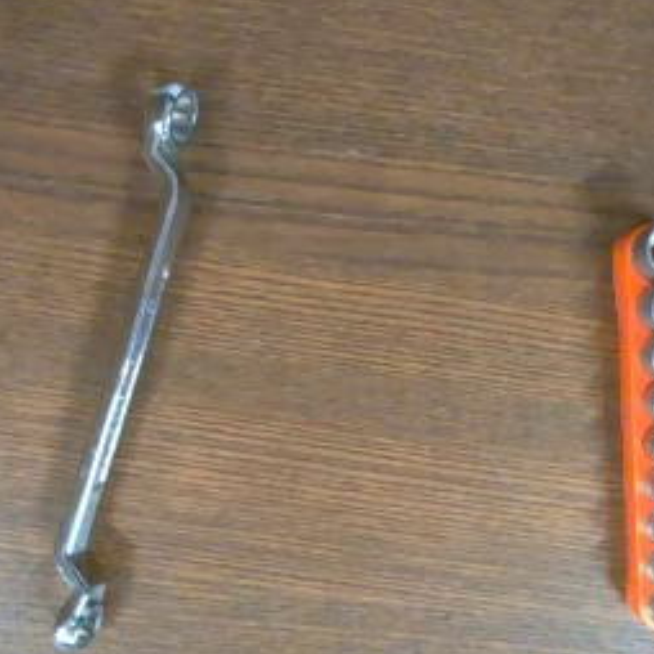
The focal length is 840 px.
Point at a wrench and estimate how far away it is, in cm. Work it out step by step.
Pixel: (173, 122)
Endpoints: (65, 650), (184, 86)
Span in pixels = √((184 - 65)² + (650 - 86)²) = 576 px
Real span ≈ 16.4 cm
Distance from the camera = focal length · real span / span in pixels = 840 · 16.4 / 576 = 23.9 cm
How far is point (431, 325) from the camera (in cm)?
25.2
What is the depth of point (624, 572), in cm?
26.0
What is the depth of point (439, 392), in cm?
25.3
